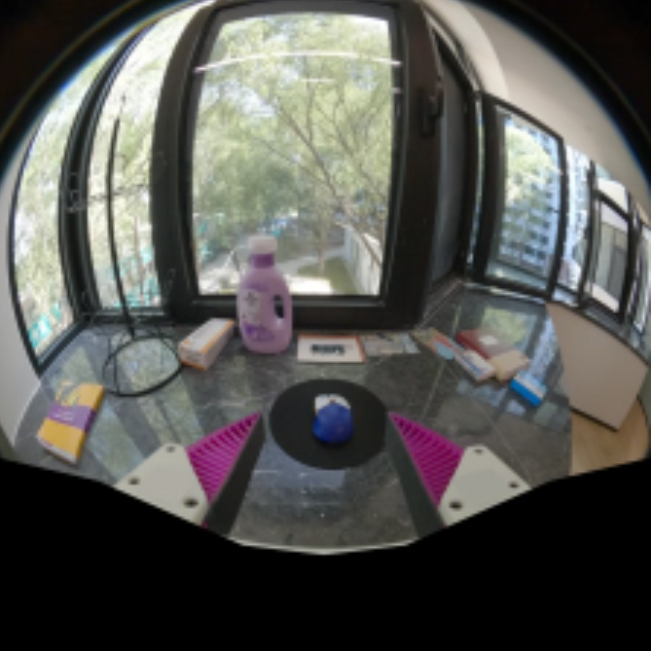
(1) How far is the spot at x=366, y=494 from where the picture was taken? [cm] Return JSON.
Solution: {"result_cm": 31}
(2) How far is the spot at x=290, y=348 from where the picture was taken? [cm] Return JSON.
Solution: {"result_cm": 63}
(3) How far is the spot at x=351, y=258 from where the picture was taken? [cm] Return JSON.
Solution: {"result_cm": 68}
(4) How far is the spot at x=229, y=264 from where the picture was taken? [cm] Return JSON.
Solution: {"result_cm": 66}
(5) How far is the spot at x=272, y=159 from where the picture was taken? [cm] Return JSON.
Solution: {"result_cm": 52}
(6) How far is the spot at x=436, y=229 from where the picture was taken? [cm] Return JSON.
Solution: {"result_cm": 59}
